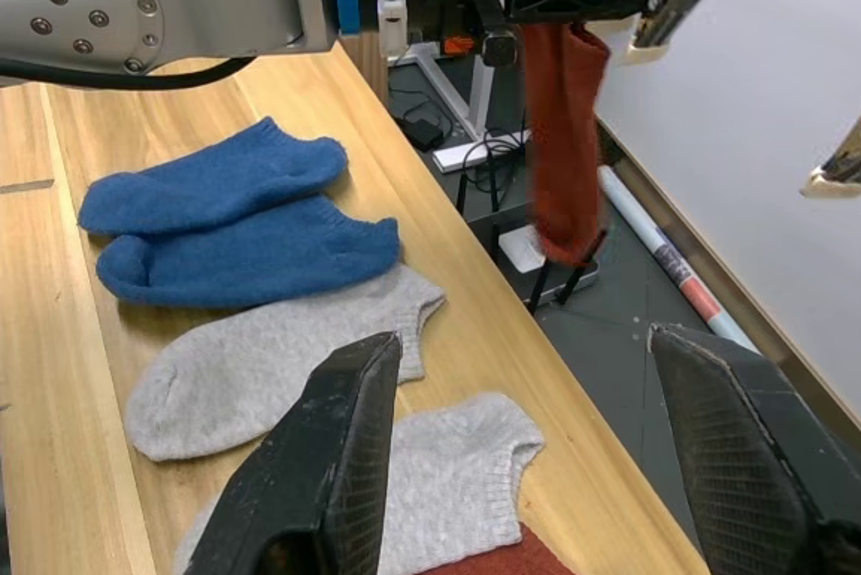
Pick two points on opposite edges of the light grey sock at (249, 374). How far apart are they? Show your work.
Real size ≈ 17.5 cm
Edges: (126, 416), (429, 315)
Apparent size = √((429 - 126)² + (416 - 315)²) = 319 px
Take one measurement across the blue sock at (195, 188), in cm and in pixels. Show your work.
Real size ≈ 17.9 cm
Edges: (85, 229), (332, 139)
Apparent size = √((332 - 85)² + (229 - 139)²) = 263 px
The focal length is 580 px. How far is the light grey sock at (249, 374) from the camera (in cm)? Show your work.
Distance = focal length × real size / apparent size = 580 × 17.5 / 319 = 31.8 cm
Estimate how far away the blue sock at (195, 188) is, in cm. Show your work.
Distance = focal length × real size / apparent size = 580 × 17.9 / 263 = 39.5 cm
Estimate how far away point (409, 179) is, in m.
0.448
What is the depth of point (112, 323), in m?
0.349
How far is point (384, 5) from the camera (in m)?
0.219
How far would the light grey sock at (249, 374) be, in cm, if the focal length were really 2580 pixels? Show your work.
Distance = focal length × real size / apparent size = 2580 × 17.5 / 319 = 141.5 cm
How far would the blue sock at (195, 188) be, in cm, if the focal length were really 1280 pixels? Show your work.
Distance = focal length × real size / apparent size = 1280 × 17.9 / 263 = 87.1 cm
